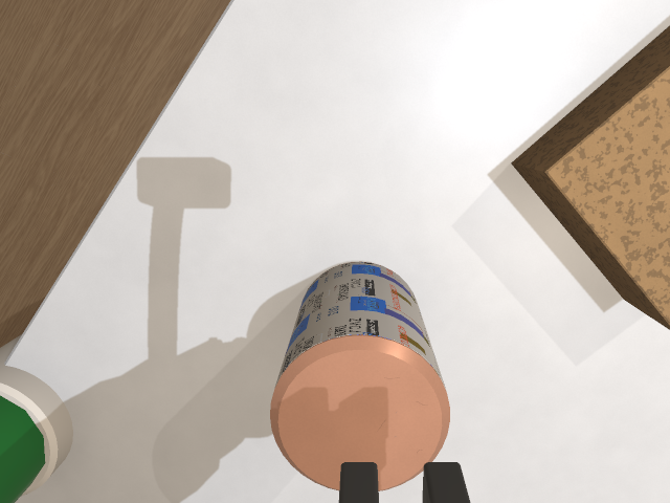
Give me the direct distance from point (391, 293) to the can @ (359, 380). Answer in a sentence.
=> It's about 6 centimetres.
Of the two, point (257, 333) and point (392, 414), which one is farther back? Answer in a sentence.
=> Point (257, 333) lies farther out.
Order the can @ (359, 380) and point (226, 310) by distance to the camera: which is closest? Answer in a sentence.
=> The can @ (359, 380) is the nearer one.
How far is point (374, 194) from where the picture was taken? Tell me briefly.
=> 27 centimetres, roughly.
Checking: how far is point (406, 208) from my camera right now? Tell me briefly.
=> About 28 centimetres.
At what distance from the camera does point (391, 293) appear? Tell me briefly.
=> Approximately 24 centimetres.
